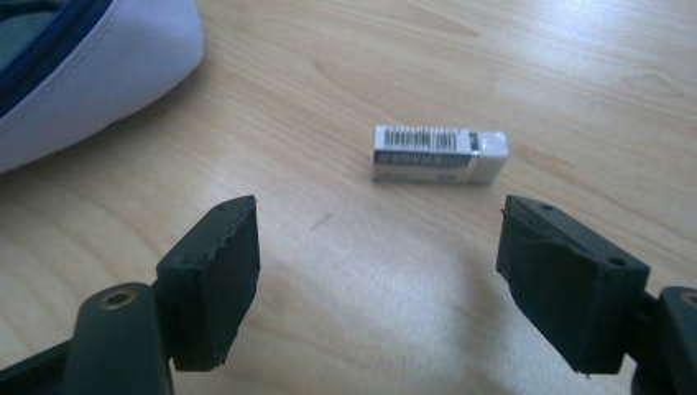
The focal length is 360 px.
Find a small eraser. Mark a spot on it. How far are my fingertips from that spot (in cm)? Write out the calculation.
Where the fingertips would meet: pixel (376, 218), depth ≈ 11.2 cm
Small eraser: pixel (449, 155), depth ≈ 11.3 cm
Forward = object depth − fingertip depth = 11.3 − 11.2 = 0.1 cm
Right of the fingertips ≈ 2.3 cm
Down from the fingertips ≈ -2.0 cm
Distance = √(forward² + right² + down²) = √(0.1² + 2.3² + (-2.0)²) = 3.0 cm
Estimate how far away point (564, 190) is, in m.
0.12
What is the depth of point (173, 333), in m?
0.07
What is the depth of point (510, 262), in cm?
8.7
